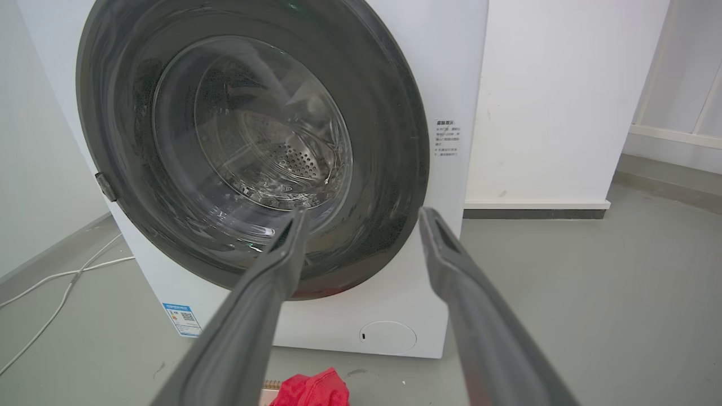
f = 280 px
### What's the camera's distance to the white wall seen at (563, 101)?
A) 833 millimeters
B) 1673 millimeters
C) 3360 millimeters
A

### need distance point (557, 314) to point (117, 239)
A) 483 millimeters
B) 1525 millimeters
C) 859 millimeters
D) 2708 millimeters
B

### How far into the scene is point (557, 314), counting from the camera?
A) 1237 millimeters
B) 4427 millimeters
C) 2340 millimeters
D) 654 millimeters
D

